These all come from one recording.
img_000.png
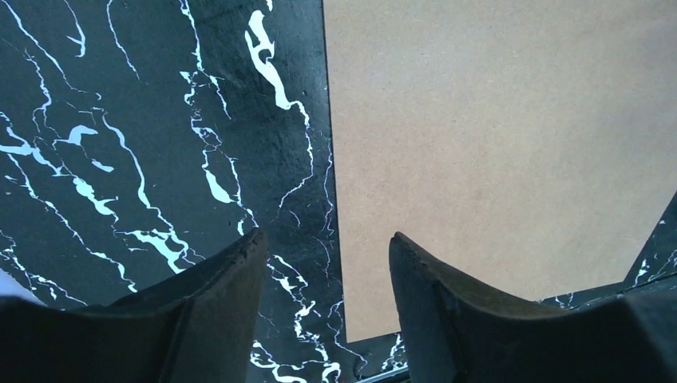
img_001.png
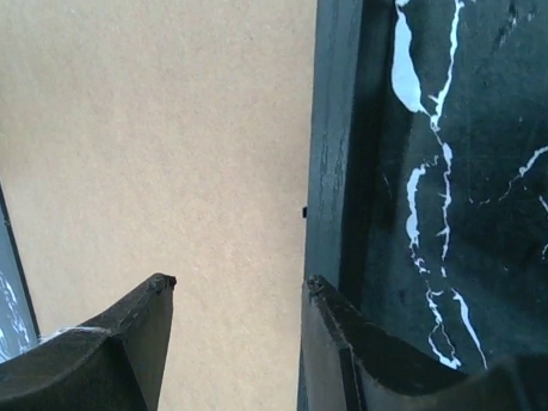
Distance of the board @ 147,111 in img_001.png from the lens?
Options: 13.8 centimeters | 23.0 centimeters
23.0 centimeters
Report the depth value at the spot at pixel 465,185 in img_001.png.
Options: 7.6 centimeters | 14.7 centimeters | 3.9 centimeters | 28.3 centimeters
14.7 centimeters
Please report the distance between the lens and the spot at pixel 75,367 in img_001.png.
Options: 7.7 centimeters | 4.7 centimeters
7.7 centimeters
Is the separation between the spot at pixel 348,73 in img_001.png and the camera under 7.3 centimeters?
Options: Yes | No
No
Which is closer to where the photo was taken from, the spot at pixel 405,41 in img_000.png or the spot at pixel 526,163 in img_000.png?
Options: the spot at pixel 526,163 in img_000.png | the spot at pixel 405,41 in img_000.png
the spot at pixel 405,41 in img_000.png
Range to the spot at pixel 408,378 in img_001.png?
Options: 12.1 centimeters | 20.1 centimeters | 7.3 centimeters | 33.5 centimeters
7.3 centimeters
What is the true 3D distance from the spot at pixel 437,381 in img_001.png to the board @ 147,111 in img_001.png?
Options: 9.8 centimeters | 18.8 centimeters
18.8 centimeters
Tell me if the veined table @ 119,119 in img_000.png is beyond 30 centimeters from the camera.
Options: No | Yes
No
